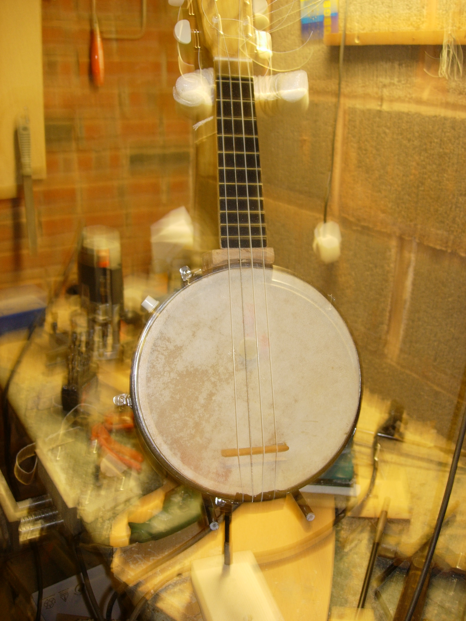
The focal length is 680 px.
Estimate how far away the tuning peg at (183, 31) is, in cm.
63.8
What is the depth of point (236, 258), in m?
0.616
